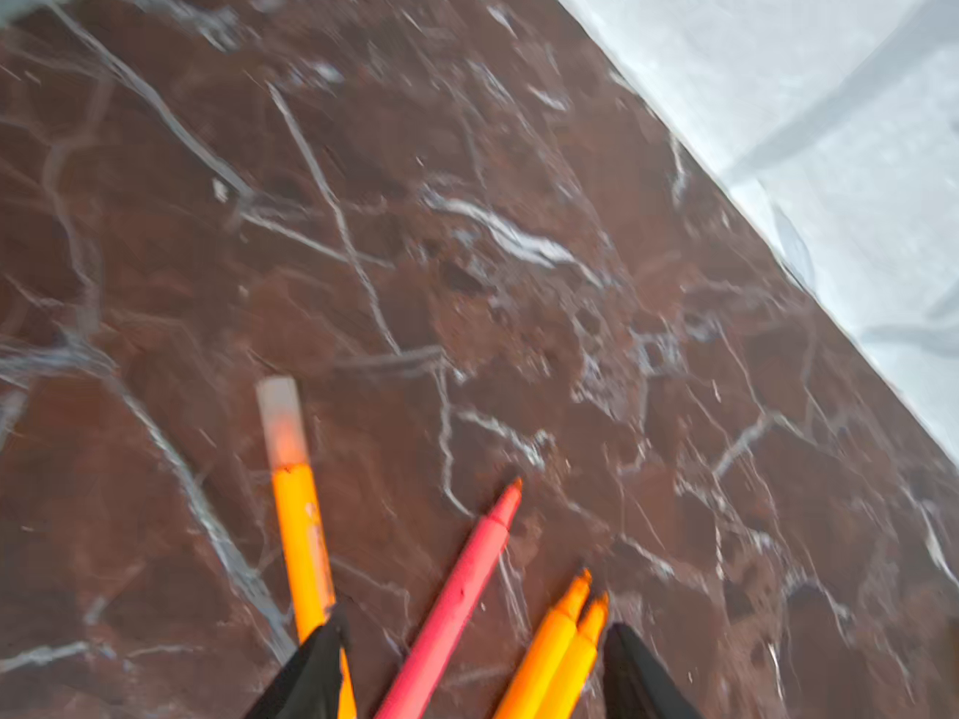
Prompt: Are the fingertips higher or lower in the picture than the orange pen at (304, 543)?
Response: The fingertips are lower in the picture.

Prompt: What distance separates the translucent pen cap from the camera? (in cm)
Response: 20.5 centimetres from the camera.

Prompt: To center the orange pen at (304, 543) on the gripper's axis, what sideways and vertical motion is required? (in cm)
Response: It's 6.5 centimetres left and 5.7 centimetres down in the gripper's frame.

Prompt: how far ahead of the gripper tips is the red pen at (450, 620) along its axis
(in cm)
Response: It's 8.4 centimetres.

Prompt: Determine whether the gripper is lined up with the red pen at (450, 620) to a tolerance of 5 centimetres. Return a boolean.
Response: False

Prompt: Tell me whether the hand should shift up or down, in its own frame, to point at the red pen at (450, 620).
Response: In the tool frame, the vertical direction toward the red pen at (450, 620) is down.

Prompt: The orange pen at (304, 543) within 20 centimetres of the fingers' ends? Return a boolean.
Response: True

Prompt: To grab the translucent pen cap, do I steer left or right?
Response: Confirmed: left.

